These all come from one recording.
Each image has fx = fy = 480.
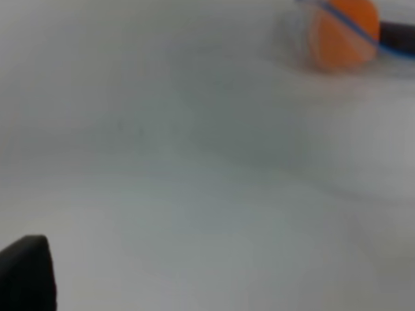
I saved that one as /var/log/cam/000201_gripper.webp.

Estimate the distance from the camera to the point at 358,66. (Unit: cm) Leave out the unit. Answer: 48.5
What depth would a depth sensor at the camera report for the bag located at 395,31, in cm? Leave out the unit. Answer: 49.3
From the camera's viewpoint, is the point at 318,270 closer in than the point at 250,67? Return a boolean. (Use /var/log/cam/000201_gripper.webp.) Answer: true
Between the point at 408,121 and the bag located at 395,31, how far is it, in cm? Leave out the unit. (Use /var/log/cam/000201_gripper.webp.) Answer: 10.3
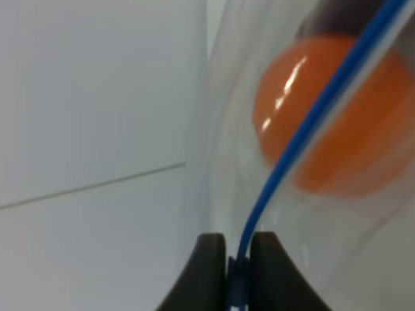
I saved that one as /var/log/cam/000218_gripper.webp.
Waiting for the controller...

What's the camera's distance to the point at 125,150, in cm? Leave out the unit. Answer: 39.1
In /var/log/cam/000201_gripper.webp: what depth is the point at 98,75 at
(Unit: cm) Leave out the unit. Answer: 46.6
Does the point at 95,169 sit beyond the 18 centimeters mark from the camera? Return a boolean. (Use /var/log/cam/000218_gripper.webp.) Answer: true
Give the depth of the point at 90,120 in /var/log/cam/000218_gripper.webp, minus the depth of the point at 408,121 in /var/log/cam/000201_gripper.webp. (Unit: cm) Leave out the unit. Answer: -8.7
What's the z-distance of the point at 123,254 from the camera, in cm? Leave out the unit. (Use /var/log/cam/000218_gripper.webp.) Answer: 40.7
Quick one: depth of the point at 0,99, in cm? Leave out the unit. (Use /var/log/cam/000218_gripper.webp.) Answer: 34.2
